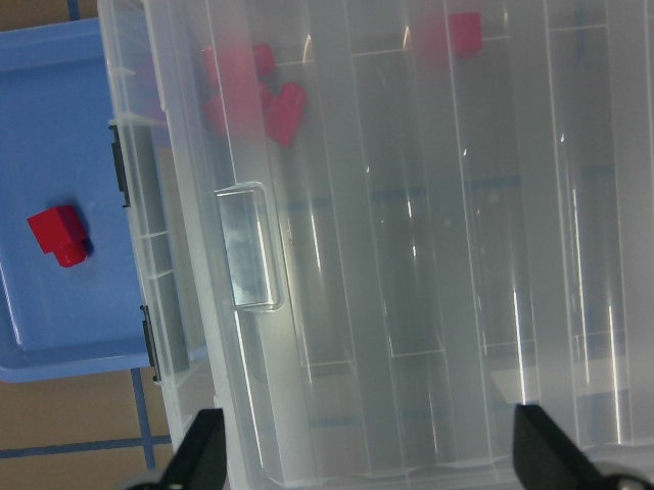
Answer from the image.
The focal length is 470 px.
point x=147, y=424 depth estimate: 19.9 in
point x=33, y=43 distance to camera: 17.3 in
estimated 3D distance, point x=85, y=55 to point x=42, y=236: 7.0 in
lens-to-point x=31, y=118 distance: 18.2 in
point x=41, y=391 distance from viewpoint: 19.7 in
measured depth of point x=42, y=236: 17.9 in
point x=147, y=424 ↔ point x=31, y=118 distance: 13.1 in
